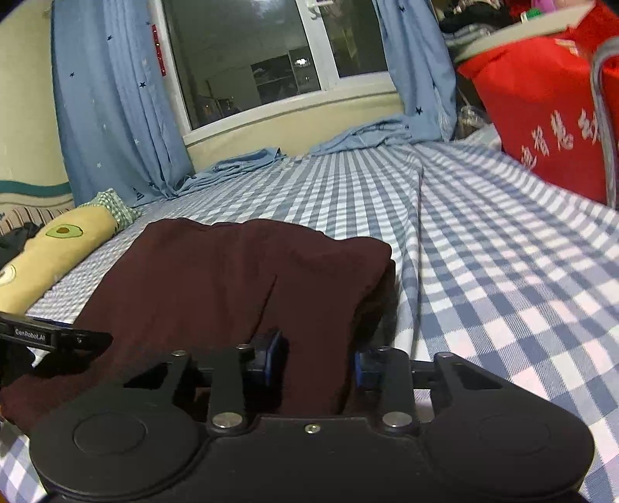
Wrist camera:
Query: Estimate the distance from the camera to point <551, 299>. Answer in centimetres.
Result: It's roughly 16.7cm from the lens.
Query: Check if point <412, 327> is closer to camera than point <326, 84>. Write 1 for yes and 0 for no.
Result: 1
Query: How far away does point <497, 305> sit from the point where this was shot, in centimetres?
Result: About 18.4cm.
Query: Give the 3D distance separating point <326, 84> and point <329, 157>. Answer in centimetres.
Result: Roughly 53.8cm in a straight line.
Query: what depth is point <167, 53> at
Answer in centimetres.
Result: Approximately 116.0cm.
Query: Is it more than 50cm from the camera to point <329, 157>? Write 1 for yes and 0 for no.
Result: 1
Query: Find out if point <393, 110> is farther than 220cm from the camera
Write 1 for yes and 0 for no.
Result: 0
